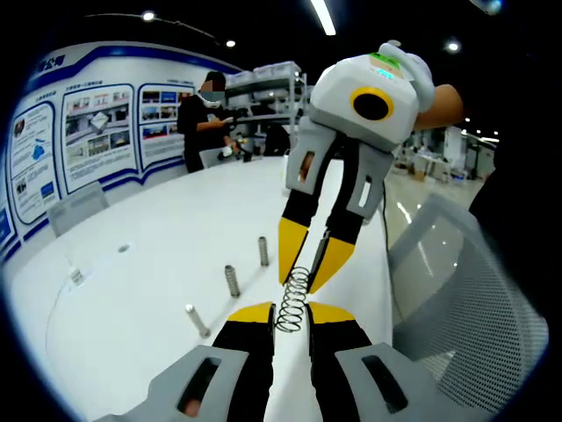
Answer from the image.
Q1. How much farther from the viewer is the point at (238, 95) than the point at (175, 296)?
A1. 2.44 m

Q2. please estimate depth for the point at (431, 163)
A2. 3.50 m

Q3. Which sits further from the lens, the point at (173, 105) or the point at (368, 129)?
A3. the point at (173, 105)

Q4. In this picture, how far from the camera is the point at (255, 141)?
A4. 2.47 m

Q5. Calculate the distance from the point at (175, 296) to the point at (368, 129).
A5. 0.34 m

